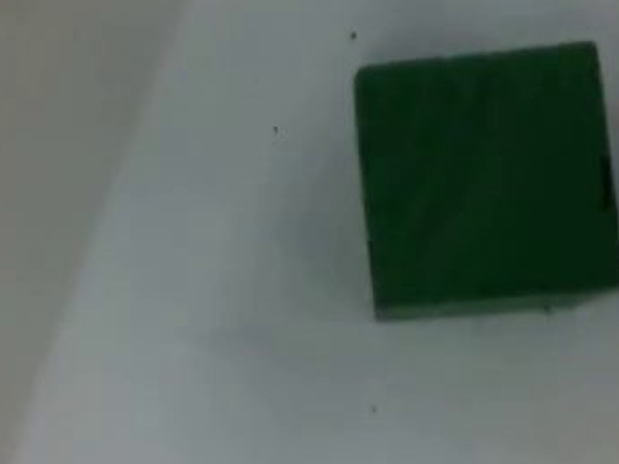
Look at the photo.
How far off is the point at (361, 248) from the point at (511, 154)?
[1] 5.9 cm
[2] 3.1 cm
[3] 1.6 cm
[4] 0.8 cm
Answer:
[1] 5.9 cm
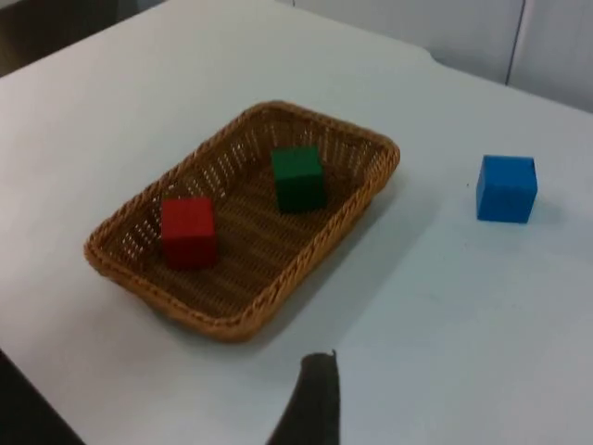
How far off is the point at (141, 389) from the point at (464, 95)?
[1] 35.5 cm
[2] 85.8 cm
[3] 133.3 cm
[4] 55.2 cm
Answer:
[4] 55.2 cm
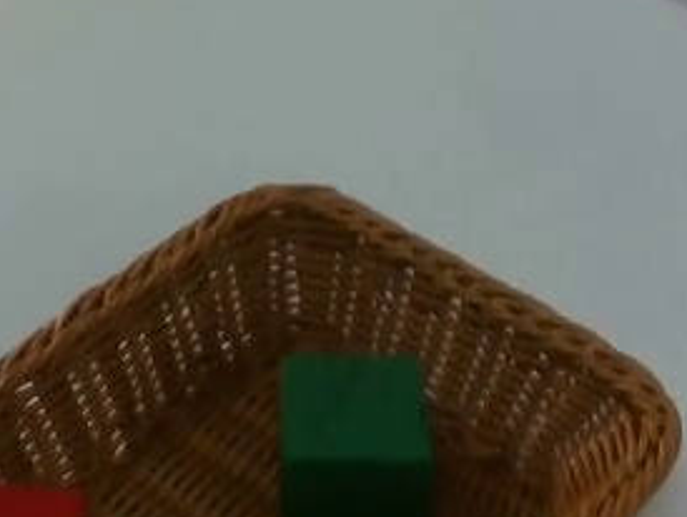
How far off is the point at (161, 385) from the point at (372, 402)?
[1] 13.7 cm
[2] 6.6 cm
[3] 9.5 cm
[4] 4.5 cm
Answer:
[3] 9.5 cm
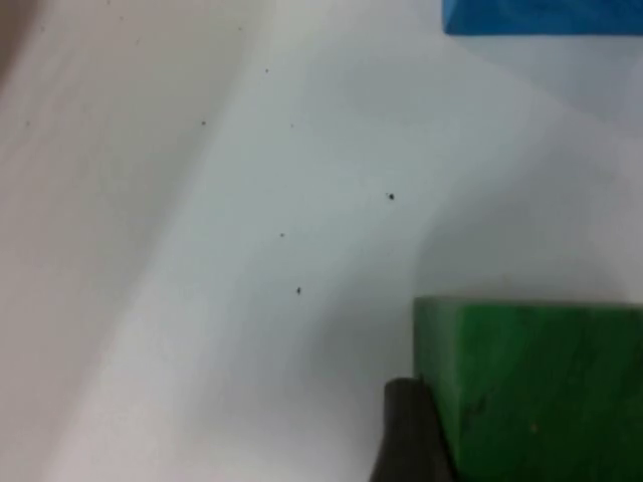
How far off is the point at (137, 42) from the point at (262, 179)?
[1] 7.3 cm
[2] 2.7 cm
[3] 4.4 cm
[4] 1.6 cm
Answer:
[3] 4.4 cm
